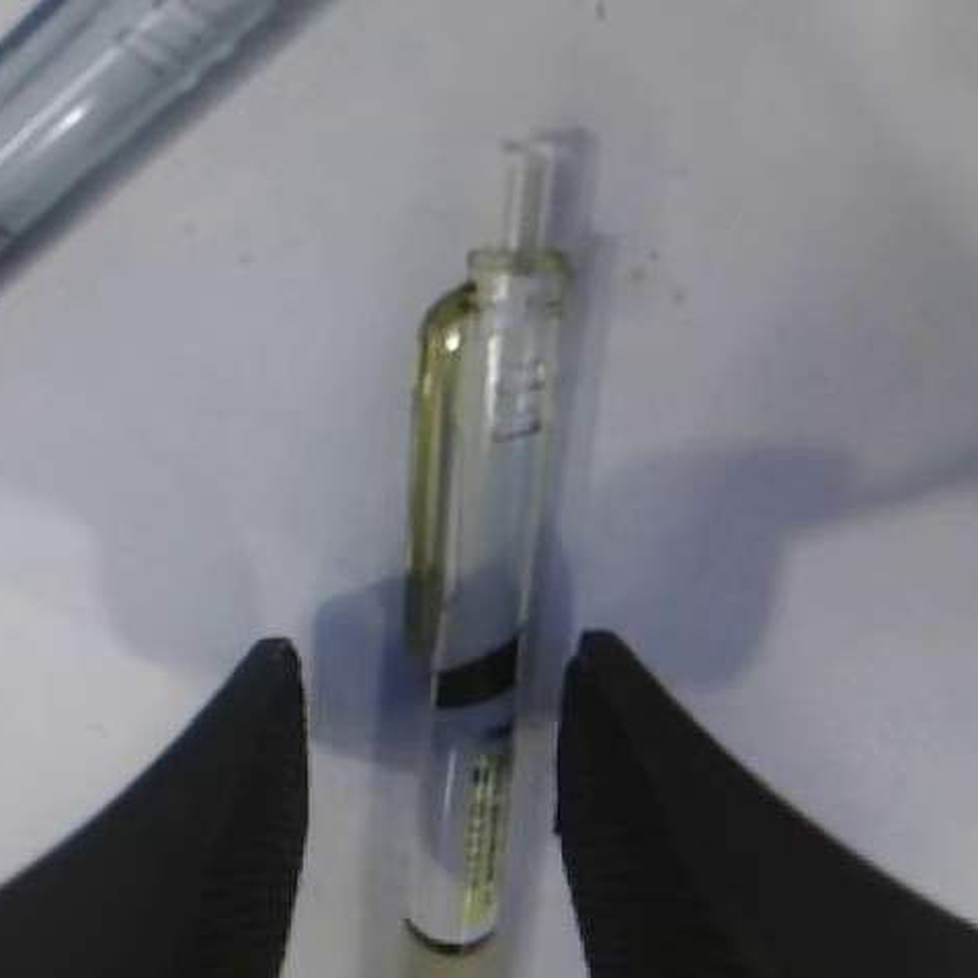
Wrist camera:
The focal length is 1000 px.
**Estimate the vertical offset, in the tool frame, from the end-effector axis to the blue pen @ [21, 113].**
6.2 cm up

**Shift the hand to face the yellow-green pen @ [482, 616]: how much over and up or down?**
0.6 cm to the right, then 1.0 cm up

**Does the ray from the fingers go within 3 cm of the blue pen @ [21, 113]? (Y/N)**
N

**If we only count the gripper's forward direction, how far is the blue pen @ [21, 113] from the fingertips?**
0.7 cm

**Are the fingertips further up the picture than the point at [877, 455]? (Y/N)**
N

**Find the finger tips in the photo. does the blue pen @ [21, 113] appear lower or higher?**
higher

